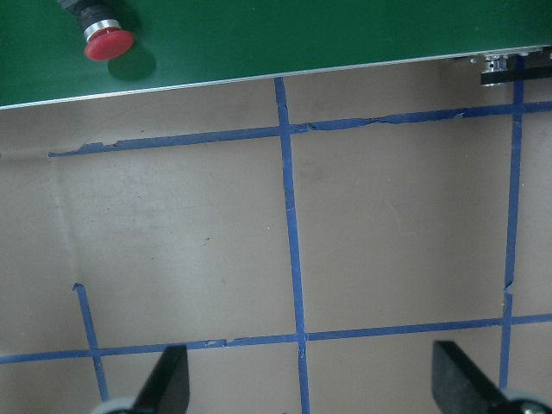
### how far do the fingers have to go forward to get to the red button seen at 112,43
(A) 17.1 centimetres (B) 65.6 centimetres (C) 41.9 centimetres (D) 26.8 centimetres
A

### Looking at the image, how far left or right of the fingertips is the red button seen at 112,43?
(A) 14.1 centimetres left (B) 14.1 centimetres right
A

### Camera frame question: should the TCP go up or down to point at the red button seen at 112,43?
(A) up (B) down
A

